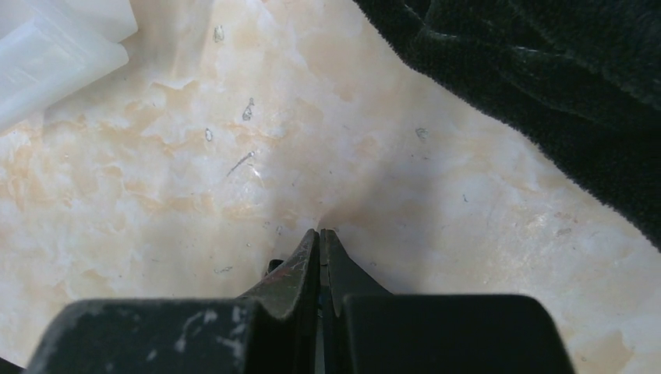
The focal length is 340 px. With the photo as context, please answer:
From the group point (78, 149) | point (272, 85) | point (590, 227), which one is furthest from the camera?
point (78, 149)

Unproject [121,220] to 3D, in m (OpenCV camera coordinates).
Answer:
(-0.120, 0.018, 0.192)

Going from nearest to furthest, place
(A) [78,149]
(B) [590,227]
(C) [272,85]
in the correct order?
1. (B) [590,227]
2. (C) [272,85]
3. (A) [78,149]

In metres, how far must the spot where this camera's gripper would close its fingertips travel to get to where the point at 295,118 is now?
0.05

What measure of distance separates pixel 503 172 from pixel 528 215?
19 mm

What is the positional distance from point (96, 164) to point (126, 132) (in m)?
0.03

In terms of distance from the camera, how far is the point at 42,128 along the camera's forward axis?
202 mm

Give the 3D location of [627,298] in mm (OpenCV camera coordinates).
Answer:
(107, 39, 120)

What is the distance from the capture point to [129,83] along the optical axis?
176mm

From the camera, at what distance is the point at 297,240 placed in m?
0.16

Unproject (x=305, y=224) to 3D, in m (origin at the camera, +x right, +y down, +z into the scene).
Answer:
(-0.012, 0.016, 0.156)

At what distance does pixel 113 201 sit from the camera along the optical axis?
0.629ft

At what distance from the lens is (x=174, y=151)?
173 mm

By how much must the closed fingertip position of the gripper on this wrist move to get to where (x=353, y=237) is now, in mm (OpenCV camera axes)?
(14, 1, 0)

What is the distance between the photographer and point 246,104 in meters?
0.16

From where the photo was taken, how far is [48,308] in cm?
22.4

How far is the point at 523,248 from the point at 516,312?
110mm

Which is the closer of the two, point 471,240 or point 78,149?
point 471,240

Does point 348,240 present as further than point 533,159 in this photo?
Yes

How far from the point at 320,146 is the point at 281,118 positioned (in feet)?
0.07

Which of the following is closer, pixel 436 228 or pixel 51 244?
pixel 436 228

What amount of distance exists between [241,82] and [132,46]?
67 millimetres

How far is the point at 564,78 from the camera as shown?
0.08 m

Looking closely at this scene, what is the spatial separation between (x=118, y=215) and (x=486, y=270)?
0.637ft

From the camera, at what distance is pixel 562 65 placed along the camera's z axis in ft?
0.27

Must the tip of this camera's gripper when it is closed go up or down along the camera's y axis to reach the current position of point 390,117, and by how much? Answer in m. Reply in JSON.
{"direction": "up", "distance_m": 0.050}

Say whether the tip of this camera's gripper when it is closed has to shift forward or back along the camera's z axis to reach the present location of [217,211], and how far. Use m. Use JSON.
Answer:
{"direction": "forward", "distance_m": 0.021}
